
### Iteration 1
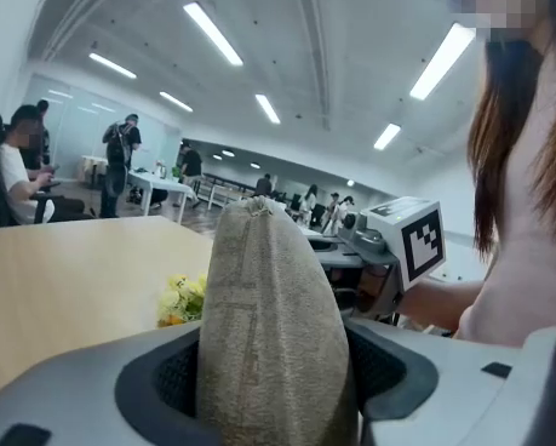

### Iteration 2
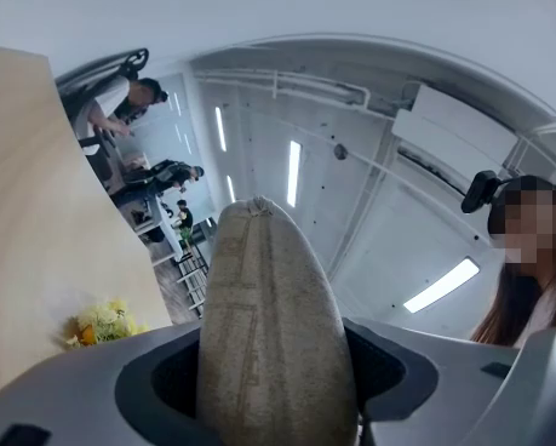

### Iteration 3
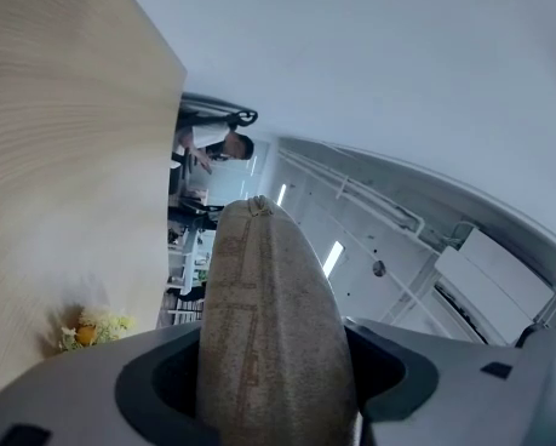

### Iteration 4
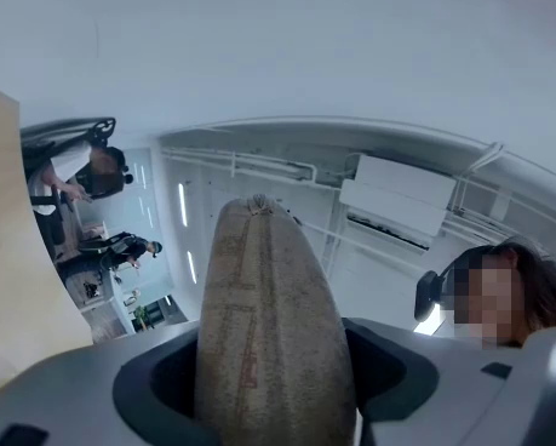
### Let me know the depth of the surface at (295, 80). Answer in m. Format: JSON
{"value_m": 0.54}

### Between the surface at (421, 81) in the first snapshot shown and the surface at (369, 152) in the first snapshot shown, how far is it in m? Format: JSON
{"value_m": 3.24}

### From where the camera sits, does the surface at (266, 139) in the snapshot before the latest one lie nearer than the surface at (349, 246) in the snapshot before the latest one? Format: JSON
{"value": false}

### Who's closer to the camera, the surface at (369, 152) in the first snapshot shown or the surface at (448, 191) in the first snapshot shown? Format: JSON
{"value": "surface at (448, 191) in the first snapshot shown"}

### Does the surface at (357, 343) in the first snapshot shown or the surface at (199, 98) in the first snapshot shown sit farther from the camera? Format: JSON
{"value": "surface at (199, 98) in the first snapshot shown"}

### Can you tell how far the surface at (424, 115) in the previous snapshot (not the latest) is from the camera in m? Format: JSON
{"value_m": 0.37}

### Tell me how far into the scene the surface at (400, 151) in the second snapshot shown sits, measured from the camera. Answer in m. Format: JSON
{"value_m": 1.53}

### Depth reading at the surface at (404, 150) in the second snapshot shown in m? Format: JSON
{"value_m": 1.48}

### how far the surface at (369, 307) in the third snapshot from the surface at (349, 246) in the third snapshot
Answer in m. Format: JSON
{"value_m": 1.22}

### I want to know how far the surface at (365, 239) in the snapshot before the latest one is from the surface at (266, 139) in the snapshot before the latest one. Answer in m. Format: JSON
{"value_m": 3.89}

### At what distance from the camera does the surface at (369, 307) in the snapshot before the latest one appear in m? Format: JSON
{"value_m": 2.71}

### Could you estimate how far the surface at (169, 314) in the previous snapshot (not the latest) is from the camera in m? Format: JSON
{"value_m": 4.22}

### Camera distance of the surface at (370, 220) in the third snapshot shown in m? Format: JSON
{"value_m": 3.05}

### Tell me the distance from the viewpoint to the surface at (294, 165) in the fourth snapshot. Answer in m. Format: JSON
{"value_m": 2.02}

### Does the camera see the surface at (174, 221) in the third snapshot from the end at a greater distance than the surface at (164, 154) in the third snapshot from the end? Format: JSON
{"value": false}

